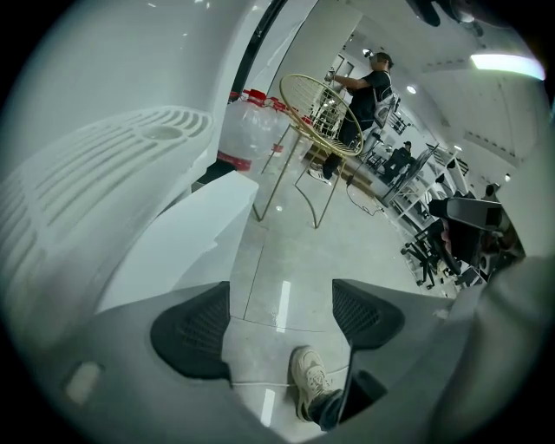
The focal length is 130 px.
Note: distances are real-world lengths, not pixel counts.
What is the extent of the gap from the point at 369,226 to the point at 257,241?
1205mm

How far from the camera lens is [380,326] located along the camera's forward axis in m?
0.040

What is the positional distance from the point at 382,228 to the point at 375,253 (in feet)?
2.231

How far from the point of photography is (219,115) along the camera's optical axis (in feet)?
0.322

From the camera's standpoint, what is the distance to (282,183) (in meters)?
1.010

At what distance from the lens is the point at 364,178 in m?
2.252

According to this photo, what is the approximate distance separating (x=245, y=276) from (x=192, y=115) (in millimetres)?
477

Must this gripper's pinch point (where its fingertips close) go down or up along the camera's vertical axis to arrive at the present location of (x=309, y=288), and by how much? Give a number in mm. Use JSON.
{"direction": "down", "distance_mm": 233}

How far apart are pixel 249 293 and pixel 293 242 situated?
1.084 feet

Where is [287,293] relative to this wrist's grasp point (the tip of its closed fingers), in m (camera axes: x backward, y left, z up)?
(-0.357, -0.022, -0.226)

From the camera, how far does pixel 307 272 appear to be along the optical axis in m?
0.566

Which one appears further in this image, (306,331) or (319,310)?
(319,310)

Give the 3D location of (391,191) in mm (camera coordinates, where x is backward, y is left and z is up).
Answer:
(-2535, -2660, 712)

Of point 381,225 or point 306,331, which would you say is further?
point 381,225

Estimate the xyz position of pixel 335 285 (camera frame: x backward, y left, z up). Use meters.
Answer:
(-0.082, -0.038, -0.045)

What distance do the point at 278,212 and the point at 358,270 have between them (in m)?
0.605

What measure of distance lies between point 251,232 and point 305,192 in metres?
0.650

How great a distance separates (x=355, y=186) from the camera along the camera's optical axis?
2.080 metres

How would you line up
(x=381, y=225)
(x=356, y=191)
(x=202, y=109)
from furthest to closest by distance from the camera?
(x=356, y=191)
(x=381, y=225)
(x=202, y=109)

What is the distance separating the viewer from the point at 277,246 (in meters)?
0.597

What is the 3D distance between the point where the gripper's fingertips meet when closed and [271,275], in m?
0.419

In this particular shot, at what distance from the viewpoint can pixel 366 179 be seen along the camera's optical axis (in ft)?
7.476

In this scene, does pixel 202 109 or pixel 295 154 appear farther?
pixel 295 154

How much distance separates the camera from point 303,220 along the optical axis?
803mm

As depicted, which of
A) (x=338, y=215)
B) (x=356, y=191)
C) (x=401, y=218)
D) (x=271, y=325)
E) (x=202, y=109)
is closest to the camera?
(x=202, y=109)

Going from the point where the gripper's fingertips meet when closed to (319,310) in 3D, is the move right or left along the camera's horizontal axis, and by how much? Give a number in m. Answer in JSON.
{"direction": "right", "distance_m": 0.155}

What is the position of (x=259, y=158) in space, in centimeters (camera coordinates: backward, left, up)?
(-55.3, 8.9, 28.2)
